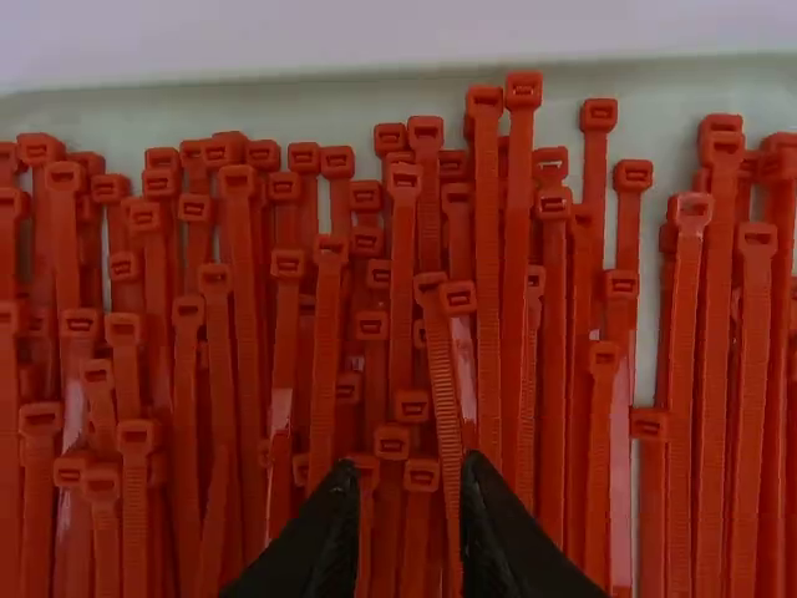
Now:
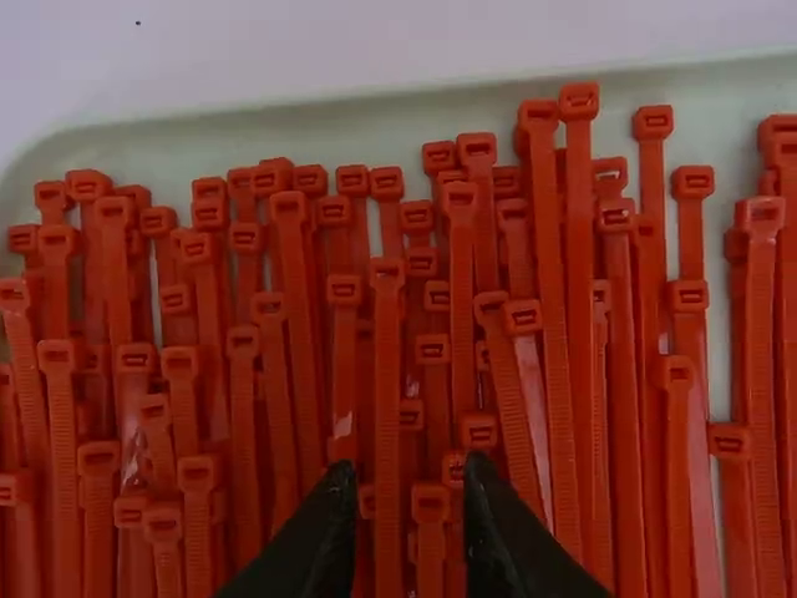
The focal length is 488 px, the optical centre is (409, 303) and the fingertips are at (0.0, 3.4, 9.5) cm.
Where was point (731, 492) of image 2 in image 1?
[648, 472]
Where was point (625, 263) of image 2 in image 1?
[561, 250]
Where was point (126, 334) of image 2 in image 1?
[73, 299]
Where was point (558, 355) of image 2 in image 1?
[490, 336]
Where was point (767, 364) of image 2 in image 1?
[689, 352]
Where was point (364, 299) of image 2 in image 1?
[307, 275]
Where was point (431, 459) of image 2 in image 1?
[366, 431]
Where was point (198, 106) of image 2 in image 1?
[153, 75]
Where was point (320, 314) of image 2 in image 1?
[265, 287]
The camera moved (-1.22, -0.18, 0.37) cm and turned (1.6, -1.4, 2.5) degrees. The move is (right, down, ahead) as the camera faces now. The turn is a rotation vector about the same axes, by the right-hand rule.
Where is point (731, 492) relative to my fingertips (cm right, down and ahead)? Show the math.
Match in image 1: (648, 472)
Lens distortion: small
With the camera's turn undone = (648, 472) rotated by (-1.6, 1.4, -2.5) degrees = (673, 479)
Shift in x = 673 - 731 = -58 px
Pixels from centre = 673 - 409 = 264 px
Depth = (focal length × move right - pixels from centre × move ahead) / shift = (488 × (-1.22) - 264 × 0.37) / (-58) = (-595.36 - 97.68) / (-58) = -693.04 / (-58) = 11.9 cm
Right of the camera ≈ 8.0 cm
Down from the camera ≈ 4.7 cm
Offset = (right, down, depth) - fingertips = (8.0, 4.7, 11.9) - (0.0, 3.4, 9.5) = (8.0, 1.3, 2.4) cm
Would the fingertips close on that exact spot? no
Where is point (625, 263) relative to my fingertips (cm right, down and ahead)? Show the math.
Match in image 1: (561, 250)
Lens distortion: small
With the camera's turn undone = (561, 250) rotated by (-1.6, 1.4, -2.5) degrees = (572, 257)
Shift in x = 572 - 625 = -53 px
Pixels from centre = 572 - 409 = 163 px
Depth = (focal length × move right - pixels from centre × move ahead) / shift = (488 × (-1.22) - 163 × 0.37) / (-53) = (-595.36 - 60.31) / (-53) = -655.67 / (-53) = 12.4 cm
Right of the camera = (x - centre x) × depth / focal length = (625 - 409) × 12.4 / 488 = 5.5 cm
Down from the camera = (y - centre y) × depth / focal length = (263 - 303) × 12.4 / 488 = -1.0 cm
Offset = (right, down, depth) - fingertips = (5.5, -1.0, 12.4) - (0.0, 3.4, 9.5) = (5.5, -4.4, 2.9) cm
Would the fingertips close on that exact spot? no
